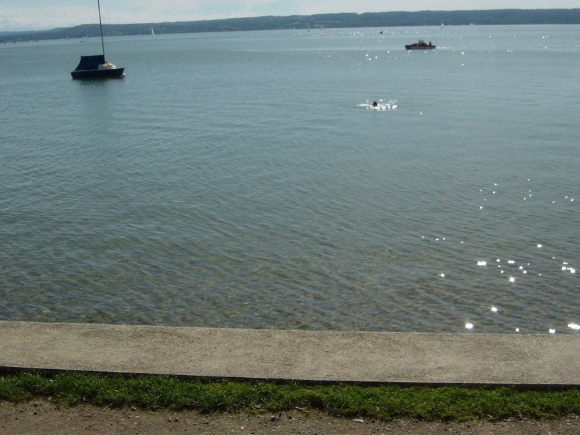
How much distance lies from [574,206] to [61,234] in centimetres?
1048

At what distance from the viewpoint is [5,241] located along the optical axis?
1253 cm

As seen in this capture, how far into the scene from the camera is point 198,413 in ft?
15.3

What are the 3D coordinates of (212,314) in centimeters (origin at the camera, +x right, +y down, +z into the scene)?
(-103, 130, 887)

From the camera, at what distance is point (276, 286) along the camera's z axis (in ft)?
32.3

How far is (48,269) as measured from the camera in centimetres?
1086

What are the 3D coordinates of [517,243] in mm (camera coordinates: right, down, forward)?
(3982, 460, 11616)

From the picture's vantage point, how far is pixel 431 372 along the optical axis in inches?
202

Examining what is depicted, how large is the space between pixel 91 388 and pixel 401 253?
7.11 metres

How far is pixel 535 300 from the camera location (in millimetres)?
9210

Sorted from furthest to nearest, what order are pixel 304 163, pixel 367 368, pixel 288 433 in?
pixel 304 163 → pixel 367 368 → pixel 288 433

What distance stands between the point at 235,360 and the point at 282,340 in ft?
1.85

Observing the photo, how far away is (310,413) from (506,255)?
23.9ft

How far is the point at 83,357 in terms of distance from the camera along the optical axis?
554 cm

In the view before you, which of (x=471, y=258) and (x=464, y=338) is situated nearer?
(x=464, y=338)

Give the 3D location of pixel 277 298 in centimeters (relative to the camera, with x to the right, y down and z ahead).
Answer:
(-17, 114, 937)

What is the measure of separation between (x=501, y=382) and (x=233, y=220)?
30.0ft

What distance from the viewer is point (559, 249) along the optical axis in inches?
443

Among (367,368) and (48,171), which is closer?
(367,368)

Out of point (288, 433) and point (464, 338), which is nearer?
point (288, 433)

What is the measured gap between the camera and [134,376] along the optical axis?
5.20 metres

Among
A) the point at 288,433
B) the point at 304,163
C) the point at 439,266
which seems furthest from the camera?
the point at 304,163

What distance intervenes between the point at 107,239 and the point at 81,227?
1.22m
